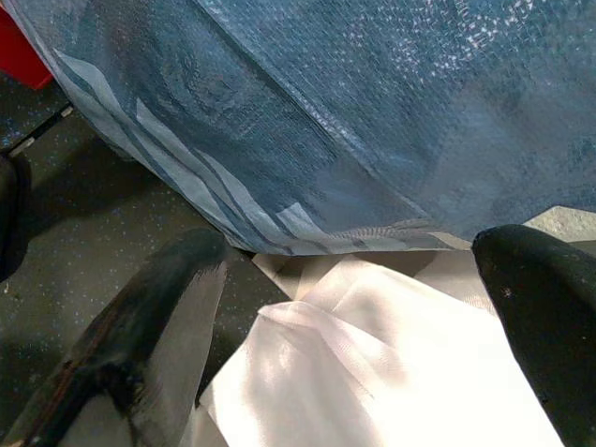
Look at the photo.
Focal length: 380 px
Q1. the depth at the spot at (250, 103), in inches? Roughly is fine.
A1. Maybe 7 inches.

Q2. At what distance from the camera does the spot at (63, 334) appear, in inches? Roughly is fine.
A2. Somewhere near 22 inches.

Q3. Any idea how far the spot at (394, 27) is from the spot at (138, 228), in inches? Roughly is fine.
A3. About 21 inches, straight-line.

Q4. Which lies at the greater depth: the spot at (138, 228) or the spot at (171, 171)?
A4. The spot at (138, 228) is deeper.

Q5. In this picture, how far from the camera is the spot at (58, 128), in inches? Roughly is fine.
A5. I'd estimate 21 inches.

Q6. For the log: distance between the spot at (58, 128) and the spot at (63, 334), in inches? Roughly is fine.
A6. I get 12 inches.

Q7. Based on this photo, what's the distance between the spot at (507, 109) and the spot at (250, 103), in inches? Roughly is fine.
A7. Estimated: 4 inches.

